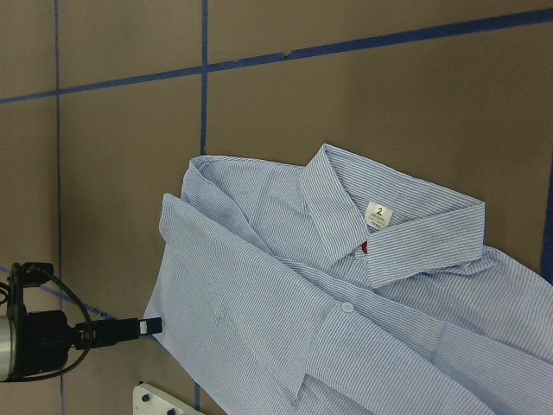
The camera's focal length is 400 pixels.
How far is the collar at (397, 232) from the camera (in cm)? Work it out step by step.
True size ~ 17.1 cm
Endpoints: (304, 198), (471, 260)
Size in the image = sqrt((471 - 304)**2 + (260 - 198)**2) = 178 px
Depth = focal length * true size / size in the image = 400 * 17.1 / 178 = 38.4 cm
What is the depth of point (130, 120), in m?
0.618
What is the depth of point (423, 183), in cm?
36.6
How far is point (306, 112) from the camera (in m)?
0.433
